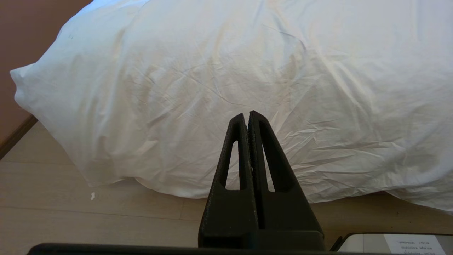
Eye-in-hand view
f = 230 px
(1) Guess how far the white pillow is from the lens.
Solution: 40.1 centimetres
